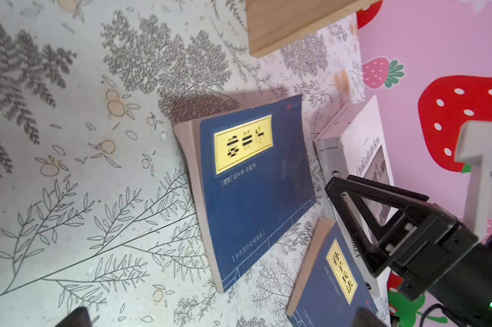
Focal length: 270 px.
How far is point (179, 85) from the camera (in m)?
0.210
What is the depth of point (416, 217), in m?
0.196
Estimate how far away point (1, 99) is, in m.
0.129
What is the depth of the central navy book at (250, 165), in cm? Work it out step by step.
Real span ≈ 13.1 cm
Edge pixels: (236, 109), (272, 245)
Apparent span = sqrt((272 - 236)^2 + (245 - 109)^2) = 141 px
Depth = focal length * real span / apparent span = 270 * 13.1 / 141 = 25.1 cm
